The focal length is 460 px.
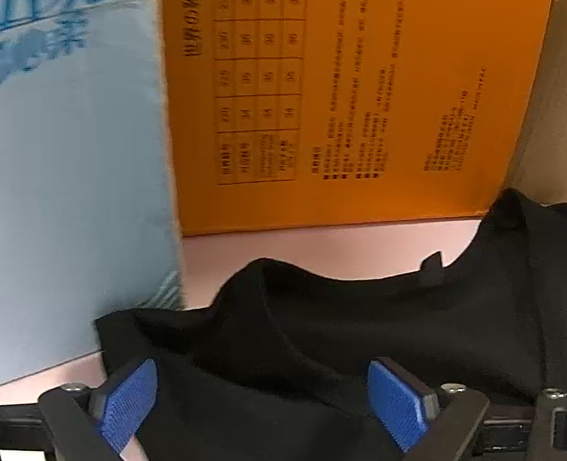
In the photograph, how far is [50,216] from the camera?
0.478 feet

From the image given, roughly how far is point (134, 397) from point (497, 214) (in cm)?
22.0

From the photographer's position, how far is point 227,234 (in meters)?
0.245

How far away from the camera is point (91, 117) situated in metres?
0.134

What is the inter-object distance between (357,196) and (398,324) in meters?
0.085

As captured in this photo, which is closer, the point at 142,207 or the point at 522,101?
the point at 142,207

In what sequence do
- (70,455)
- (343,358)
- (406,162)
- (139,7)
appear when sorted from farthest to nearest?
(406,162) > (343,358) > (139,7) > (70,455)

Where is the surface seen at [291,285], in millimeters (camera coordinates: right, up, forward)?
(3, -23, 198)

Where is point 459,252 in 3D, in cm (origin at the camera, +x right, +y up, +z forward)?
(9.9, -1.1, 24.7)

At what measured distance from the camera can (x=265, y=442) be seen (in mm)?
149

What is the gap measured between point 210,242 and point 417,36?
5.75 inches

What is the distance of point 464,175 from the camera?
25.5 cm

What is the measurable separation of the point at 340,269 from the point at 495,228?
0.307 feet

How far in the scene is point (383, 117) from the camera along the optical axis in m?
0.223

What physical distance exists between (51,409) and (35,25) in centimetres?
10.0

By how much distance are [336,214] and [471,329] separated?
3.87 inches

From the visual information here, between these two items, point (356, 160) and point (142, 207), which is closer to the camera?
point (142, 207)

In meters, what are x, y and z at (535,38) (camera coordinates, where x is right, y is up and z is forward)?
(0.133, 0.103, 0.203)

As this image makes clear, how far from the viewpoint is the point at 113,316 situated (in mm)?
169

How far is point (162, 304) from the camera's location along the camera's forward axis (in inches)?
7.44

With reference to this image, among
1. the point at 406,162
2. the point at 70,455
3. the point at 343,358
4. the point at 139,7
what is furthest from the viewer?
the point at 406,162

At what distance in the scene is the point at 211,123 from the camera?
8.02 inches

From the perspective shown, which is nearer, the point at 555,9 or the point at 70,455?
the point at 70,455
